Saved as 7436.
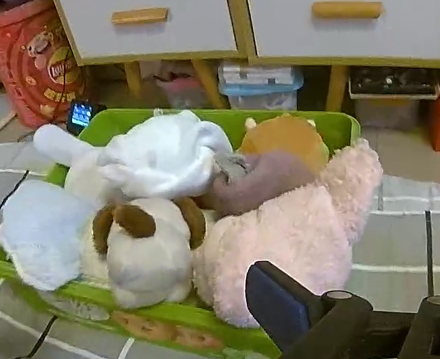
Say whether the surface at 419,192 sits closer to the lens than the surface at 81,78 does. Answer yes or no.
yes
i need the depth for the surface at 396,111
about 92.5 cm
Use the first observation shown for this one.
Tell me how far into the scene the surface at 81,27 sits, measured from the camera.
about 93.2 cm
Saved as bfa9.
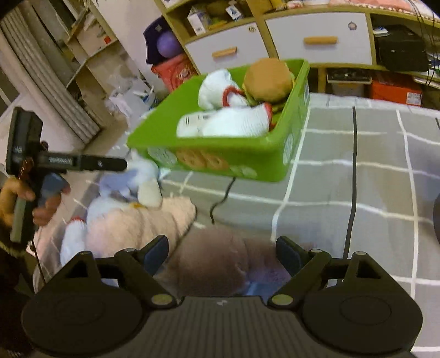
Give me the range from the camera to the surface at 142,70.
about 139.0 cm
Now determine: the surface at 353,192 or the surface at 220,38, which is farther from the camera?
the surface at 220,38
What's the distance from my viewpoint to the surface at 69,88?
about 153.4 cm
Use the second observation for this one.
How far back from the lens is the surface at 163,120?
about 35.6 cm
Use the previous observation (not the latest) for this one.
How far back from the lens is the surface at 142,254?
about 23.8 cm
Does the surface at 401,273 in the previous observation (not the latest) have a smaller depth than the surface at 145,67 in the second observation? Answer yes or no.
yes
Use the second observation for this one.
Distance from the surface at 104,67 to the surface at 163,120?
about 147.2 cm
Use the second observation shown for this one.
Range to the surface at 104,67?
about 122.0 cm
